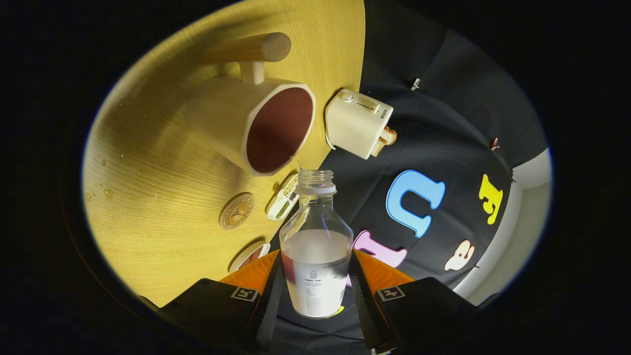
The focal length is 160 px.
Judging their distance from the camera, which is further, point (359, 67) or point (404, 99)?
point (404, 99)

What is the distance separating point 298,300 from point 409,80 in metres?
1.16

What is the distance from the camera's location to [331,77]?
0.32 meters

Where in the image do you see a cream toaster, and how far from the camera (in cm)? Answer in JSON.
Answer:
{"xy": [357, 123], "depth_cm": 37.3}

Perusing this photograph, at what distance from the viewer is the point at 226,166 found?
20.7 cm

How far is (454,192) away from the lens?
2.104 ft

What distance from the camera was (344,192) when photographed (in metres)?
0.71

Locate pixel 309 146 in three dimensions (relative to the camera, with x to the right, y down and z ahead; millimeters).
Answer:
(-28, -125, 453)

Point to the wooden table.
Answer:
(148, 188)

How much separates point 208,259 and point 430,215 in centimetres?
86.8

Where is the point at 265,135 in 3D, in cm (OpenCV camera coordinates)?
(-5.0, -5.2, 14.0)

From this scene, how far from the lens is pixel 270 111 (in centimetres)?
12.6

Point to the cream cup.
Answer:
(256, 123)

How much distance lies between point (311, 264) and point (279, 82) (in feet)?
0.45

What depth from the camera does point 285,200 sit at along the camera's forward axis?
42.1cm

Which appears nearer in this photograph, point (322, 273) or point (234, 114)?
point (234, 114)

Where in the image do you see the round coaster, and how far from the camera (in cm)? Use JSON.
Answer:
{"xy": [236, 211], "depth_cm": 26.2}

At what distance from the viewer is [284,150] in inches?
5.36

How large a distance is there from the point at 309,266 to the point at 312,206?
0.165ft

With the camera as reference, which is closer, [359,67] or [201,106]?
[201,106]

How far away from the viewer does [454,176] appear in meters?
0.65
